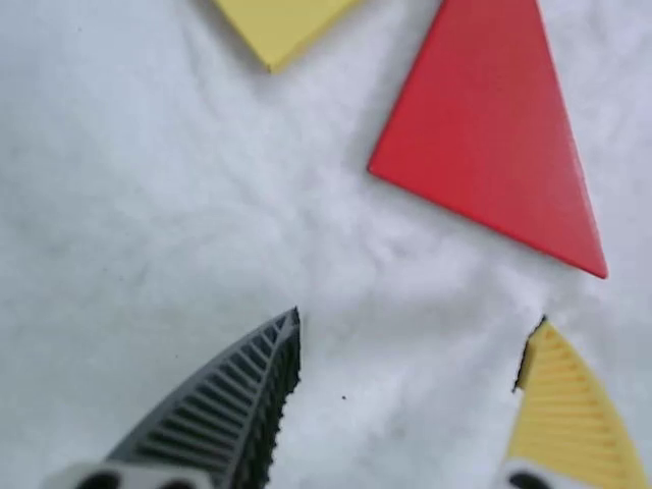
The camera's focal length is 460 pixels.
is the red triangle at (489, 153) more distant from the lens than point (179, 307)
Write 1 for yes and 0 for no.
0
